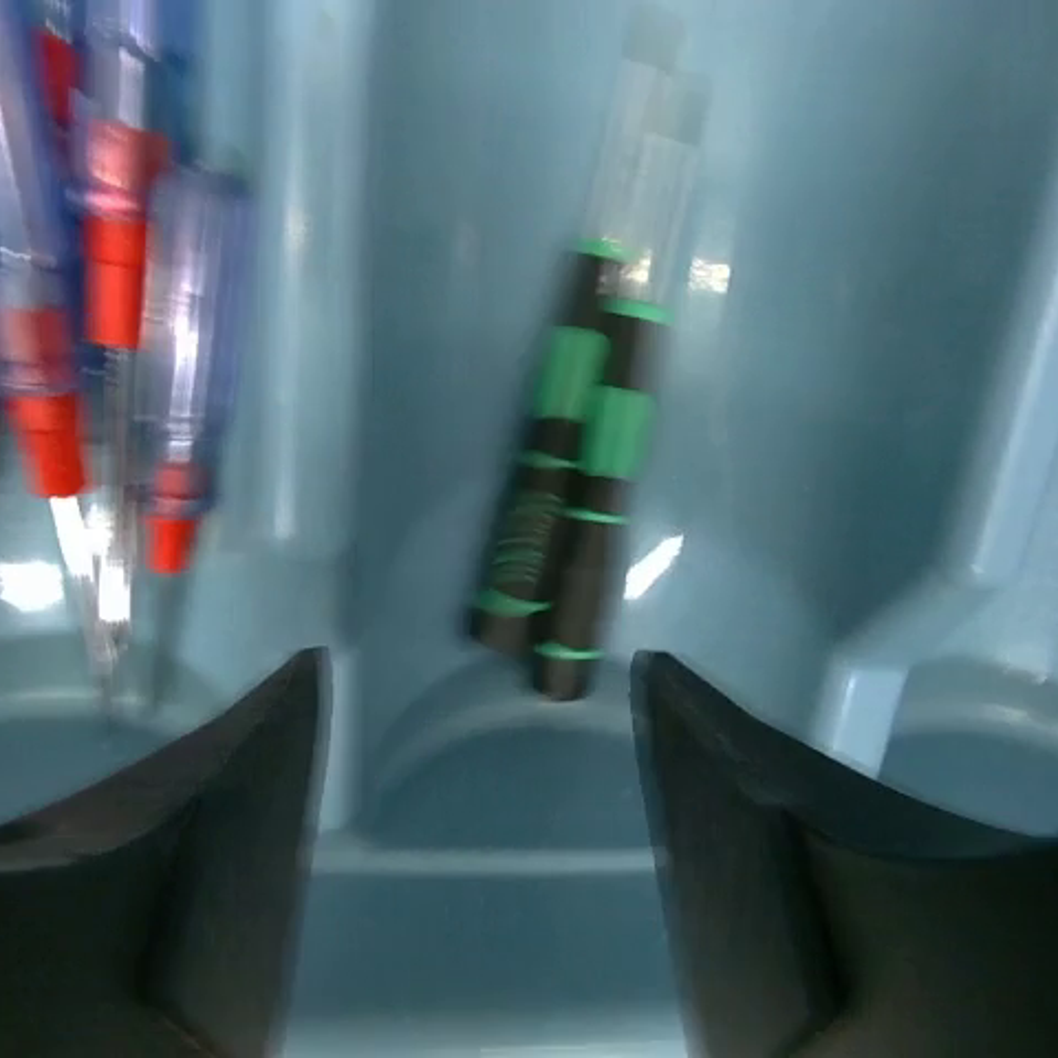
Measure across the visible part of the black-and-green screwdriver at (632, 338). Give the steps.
True size ≈ 14.8 cm
Endpoints: (557, 700), (687, 80)
Apparent size = √((687 − 557)² + (700 − 80)²) = 633 px
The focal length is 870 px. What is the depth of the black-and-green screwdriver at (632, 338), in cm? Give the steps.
Depth = focal length × true size ÷ apparent size = 870 × 14.8 ÷ 633 = 20.3 cm
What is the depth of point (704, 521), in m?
0.215
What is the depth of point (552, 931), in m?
0.185
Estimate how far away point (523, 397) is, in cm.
20.2
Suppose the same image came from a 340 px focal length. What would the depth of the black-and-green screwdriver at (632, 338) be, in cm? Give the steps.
Depth = focal length × true size ÷ apparent size = 340 × 14.8 ÷ 633 = 7.9 cm
